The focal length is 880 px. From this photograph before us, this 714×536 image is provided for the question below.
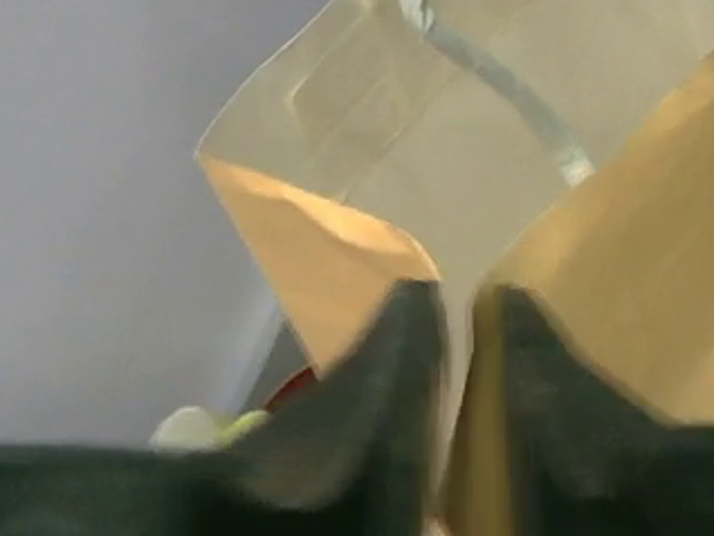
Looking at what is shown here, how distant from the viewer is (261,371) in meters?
0.90

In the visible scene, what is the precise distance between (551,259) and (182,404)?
30.40 inches

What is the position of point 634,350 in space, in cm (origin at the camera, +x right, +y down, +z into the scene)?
(6.1, 1.8, 18.9)

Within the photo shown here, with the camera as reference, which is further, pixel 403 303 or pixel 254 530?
pixel 403 303

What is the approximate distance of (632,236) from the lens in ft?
0.57

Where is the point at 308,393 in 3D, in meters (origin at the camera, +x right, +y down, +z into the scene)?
(-0.005, 0.013, 0.099)

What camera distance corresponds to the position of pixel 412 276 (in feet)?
0.48

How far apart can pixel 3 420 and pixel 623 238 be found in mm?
715

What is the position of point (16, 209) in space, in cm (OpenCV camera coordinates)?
(-26.2, -4.7, 72.9)

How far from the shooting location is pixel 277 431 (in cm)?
8.8

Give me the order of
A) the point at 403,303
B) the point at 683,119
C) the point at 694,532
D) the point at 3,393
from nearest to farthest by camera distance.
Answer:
1. the point at 694,532
2. the point at 403,303
3. the point at 683,119
4. the point at 3,393

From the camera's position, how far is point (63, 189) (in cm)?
74.7

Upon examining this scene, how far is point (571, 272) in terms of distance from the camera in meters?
0.17

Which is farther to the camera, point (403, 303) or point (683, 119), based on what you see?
point (683, 119)

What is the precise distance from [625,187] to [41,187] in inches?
25.36

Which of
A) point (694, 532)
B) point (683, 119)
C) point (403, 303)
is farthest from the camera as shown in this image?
point (683, 119)

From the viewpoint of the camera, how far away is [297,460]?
79 mm

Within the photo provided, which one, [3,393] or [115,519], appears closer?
[115,519]

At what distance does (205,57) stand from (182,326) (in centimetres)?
25.3

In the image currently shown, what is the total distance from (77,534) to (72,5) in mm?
727

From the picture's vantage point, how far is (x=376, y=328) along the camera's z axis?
12.1 centimetres

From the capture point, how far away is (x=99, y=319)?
80.8 cm
